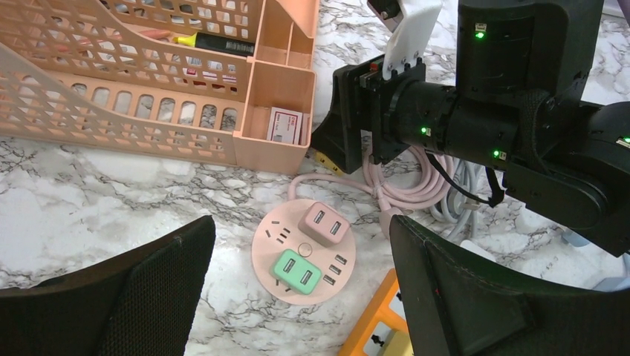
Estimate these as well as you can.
Tell me the coordinates of the green charger in the camera's frame of reference, where the axes are x right, y forward, z up, in cm.
-2.0, 27.8, -7.6
What are the camera-frame x, y, z coordinates of the orange power strip, in cm? The axes are x right, y forward, z up.
6.1, 31.9, -15.3
